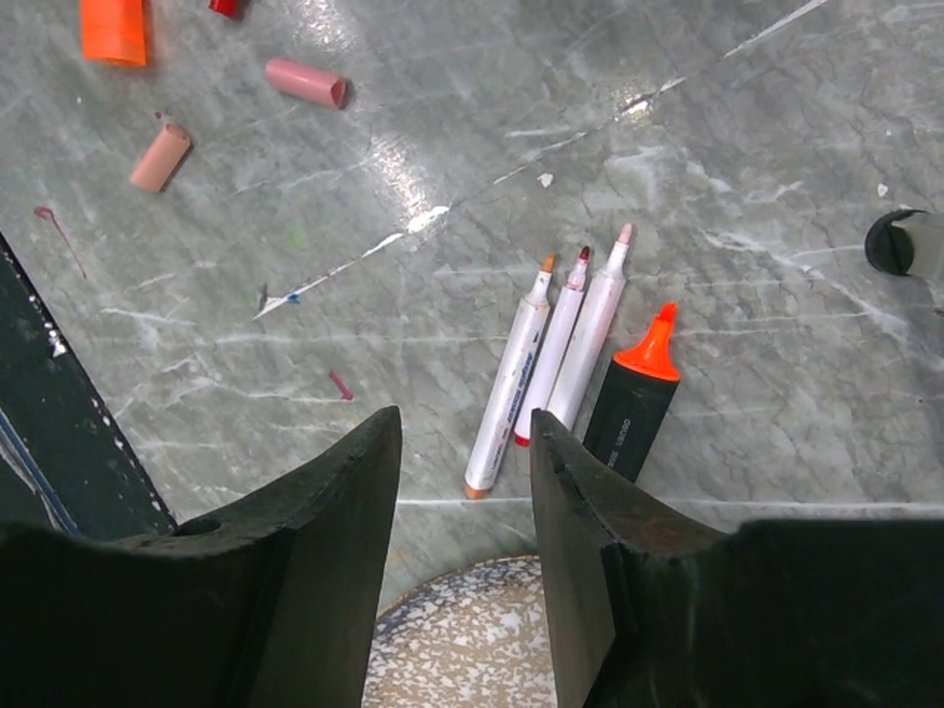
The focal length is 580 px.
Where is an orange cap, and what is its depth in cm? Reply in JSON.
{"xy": [103, 33], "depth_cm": 23.9}
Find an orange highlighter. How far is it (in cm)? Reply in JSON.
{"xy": [640, 382], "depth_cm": 22.4}
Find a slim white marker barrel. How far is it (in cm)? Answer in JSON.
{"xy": [519, 354], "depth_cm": 23.8}
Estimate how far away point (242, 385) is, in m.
0.282
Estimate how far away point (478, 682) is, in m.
0.284
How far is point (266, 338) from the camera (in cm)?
27.3
